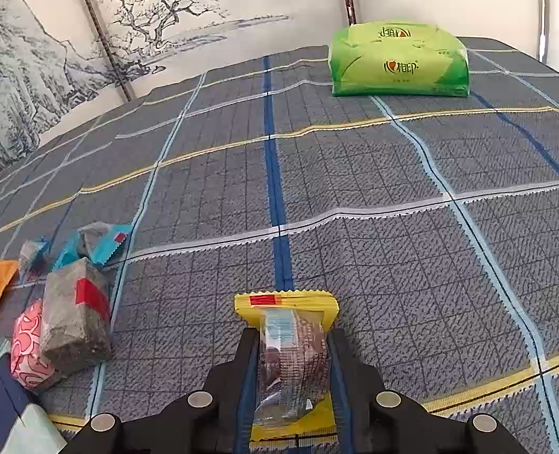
Give me the depth of the grey packet near [75, 312].
a) 0.443 metres
b) 0.247 metres
c) 0.137 metres
d) 0.076 metres
Answer: c
What is the depth value of the yellow-edged wrapped snack near [290, 349]?
a) 0.186 metres
b) 0.101 metres
Answer: b
For this image, determine the depth of the green tissue pack near [398, 61].
a) 0.172 metres
b) 0.252 metres
Answer: b
Depth reading at the spot at [114, 114]?
a) 0.167 metres
b) 0.474 metres
c) 0.281 metres
d) 0.798 metres
Answer: b
Camera distance of the checked tablecloth near [447, 265]?
a) 0.204 metres
b) 0.094 metres
c) 0.302 metres
d) 0.138 metres
Answer: d
what depth is the spot at [272, 344] at
a) 0.103 metres
b) 0.179 metres
Answer: a
What's the depth of the spot at [55, 331] in this frame?
a) 0.060 metres
b) 0.286 metres
c) 0.131 metres
Answer: c
What's the depth to the spot at [44, 156]?
a) 0.129 metres
b) 0.197 metres
c) 0.303 metres
d) 0.465 metres
Answer: d
